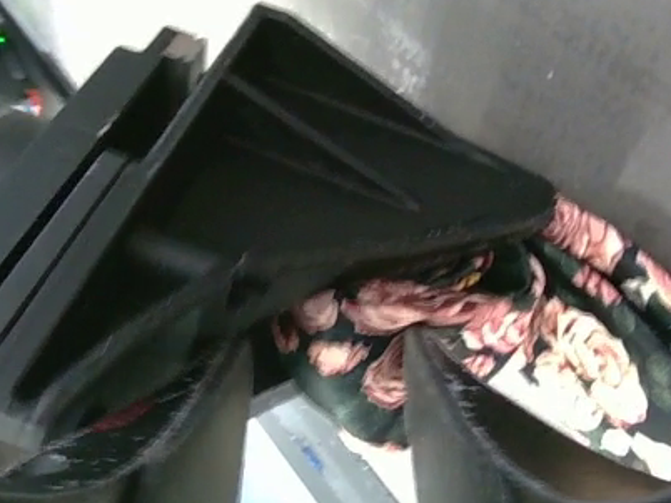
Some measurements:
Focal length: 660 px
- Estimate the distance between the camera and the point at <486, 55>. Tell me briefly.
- Close to 0.153 m.
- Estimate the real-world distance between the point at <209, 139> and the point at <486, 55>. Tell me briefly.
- About 0.068 m apart.
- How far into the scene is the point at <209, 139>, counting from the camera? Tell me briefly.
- Somewhere near 0.136 m.
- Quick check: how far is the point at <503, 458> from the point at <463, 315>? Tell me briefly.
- Approximately 0.072 m.
